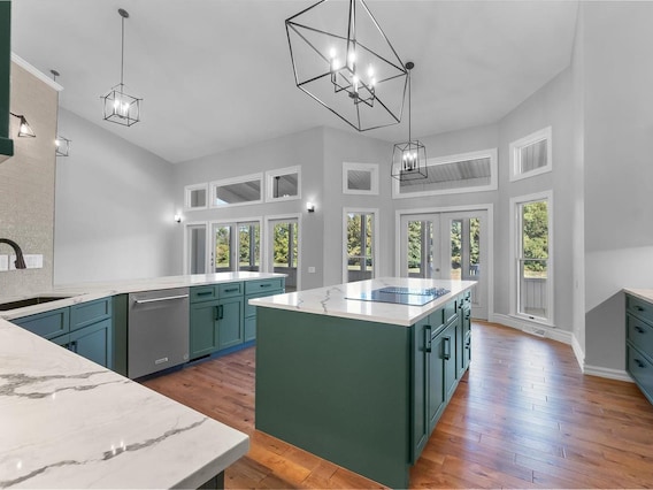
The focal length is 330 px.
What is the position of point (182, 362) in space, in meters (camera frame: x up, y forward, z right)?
(-1.22, 3.37, -1.49)

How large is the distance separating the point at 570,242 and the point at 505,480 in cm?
378

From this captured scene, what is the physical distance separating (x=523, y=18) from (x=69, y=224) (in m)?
8.04

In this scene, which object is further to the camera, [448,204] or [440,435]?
[448,204]

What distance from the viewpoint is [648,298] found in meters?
2.58

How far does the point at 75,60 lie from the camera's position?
5.23m

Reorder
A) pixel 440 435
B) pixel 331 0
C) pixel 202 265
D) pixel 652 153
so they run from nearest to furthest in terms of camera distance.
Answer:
pixel 440 435
pixel 652 153
pixel 331 0
pixel 202 265

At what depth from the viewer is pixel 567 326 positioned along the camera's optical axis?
14.9ft

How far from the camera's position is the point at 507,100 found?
17.0ft

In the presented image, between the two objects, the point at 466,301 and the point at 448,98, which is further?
the point at 448,98

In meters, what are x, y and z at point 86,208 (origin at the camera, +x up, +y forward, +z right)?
(0.75, 6.71, -4.95)

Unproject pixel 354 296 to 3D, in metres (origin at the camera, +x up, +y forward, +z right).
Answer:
(-0.38, 2.43, 0.20)

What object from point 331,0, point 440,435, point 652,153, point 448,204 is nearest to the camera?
point 440,435

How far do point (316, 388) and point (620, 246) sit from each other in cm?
325

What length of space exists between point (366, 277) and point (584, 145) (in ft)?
13.1

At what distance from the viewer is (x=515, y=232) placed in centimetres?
545

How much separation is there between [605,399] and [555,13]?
395cm

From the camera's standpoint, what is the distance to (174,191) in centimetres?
861

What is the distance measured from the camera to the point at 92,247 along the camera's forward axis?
6763 millimetres

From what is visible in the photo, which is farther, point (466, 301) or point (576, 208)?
point (576, 208)

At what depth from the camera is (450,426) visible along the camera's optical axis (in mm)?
2399

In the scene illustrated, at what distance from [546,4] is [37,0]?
242 inches

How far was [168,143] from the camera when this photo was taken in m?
7.61
